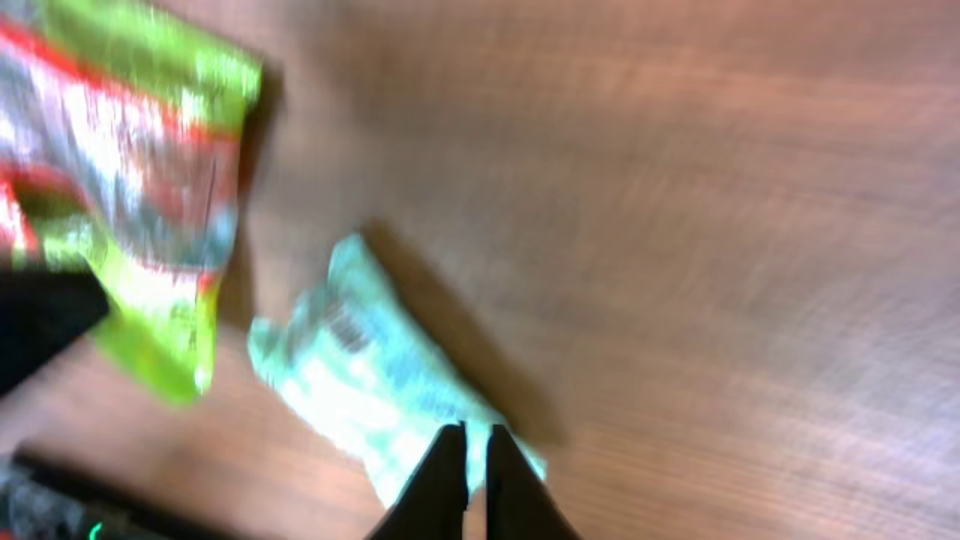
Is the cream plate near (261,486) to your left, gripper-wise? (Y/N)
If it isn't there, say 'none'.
none
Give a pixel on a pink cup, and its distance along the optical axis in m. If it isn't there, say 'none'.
none
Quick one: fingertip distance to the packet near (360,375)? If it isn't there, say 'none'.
0.115 m.
